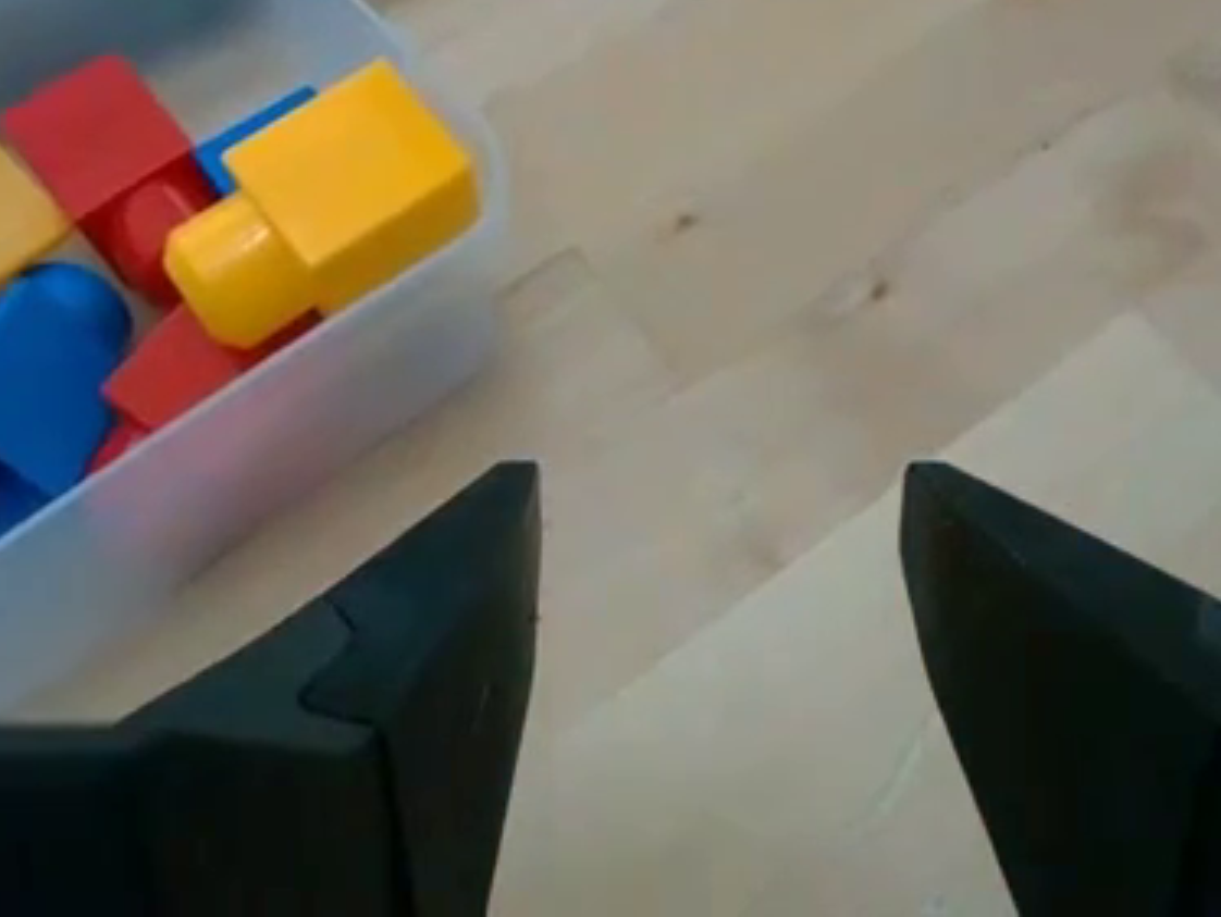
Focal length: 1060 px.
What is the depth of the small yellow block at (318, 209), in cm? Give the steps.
Actual size: about 5.7 cm
Edges: (184, 293), (445, 131)
Size in pixels = sqrt((445 - 184)^2 + (293 - 131)^2) = 307 px
Depth = focal length * actual size / size in pixels = 1060 * 5.7 / 307 = 19.7 cm
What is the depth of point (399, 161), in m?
0.200
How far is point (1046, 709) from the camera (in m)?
0.076
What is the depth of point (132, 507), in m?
0.184
